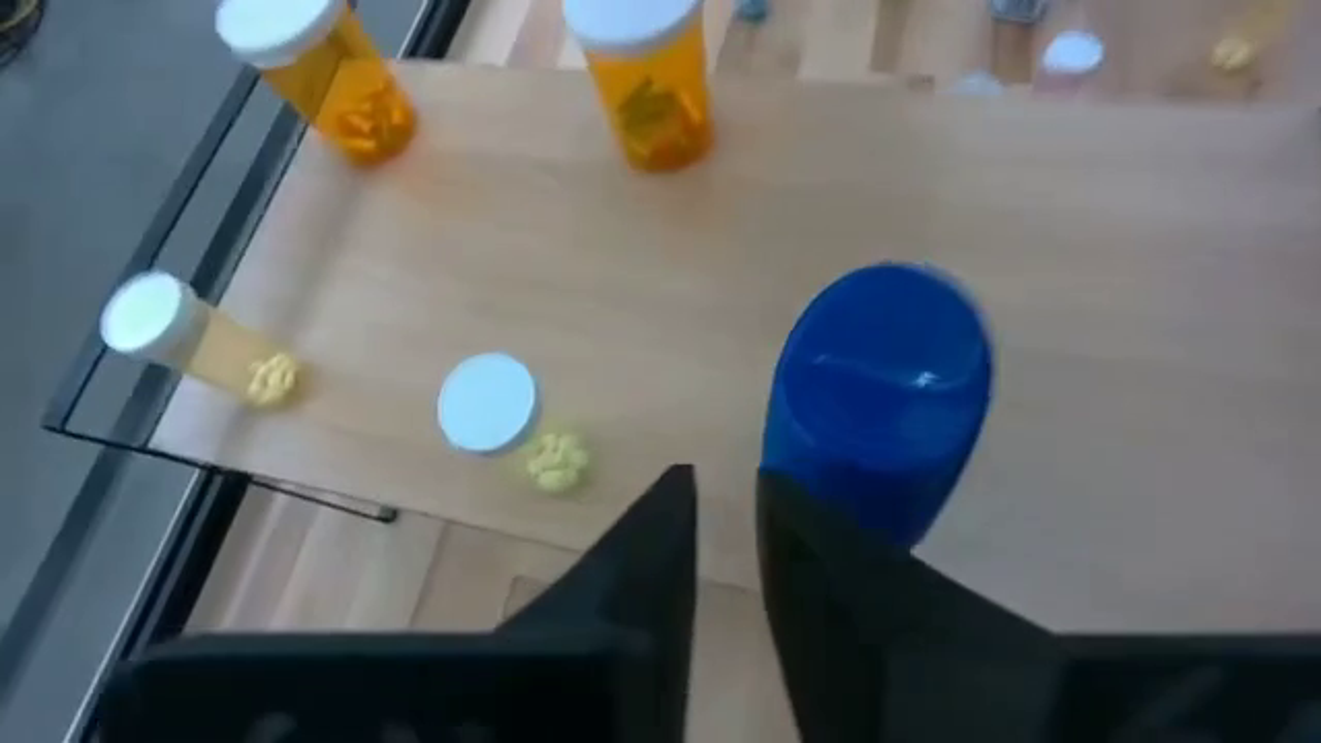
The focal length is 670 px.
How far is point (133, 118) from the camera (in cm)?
173.3
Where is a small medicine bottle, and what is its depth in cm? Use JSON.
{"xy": [162, 327], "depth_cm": 19.4}
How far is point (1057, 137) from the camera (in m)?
0.237
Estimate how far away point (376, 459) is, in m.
0.235
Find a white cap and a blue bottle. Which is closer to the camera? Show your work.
White cap: at (269, 29), depth ≈ 22.9 cm
Blue bottle: at (882, 370), depth ≈ 11.9 cm
Comparison: 11.9 < 22.9
Answer: blue bottle
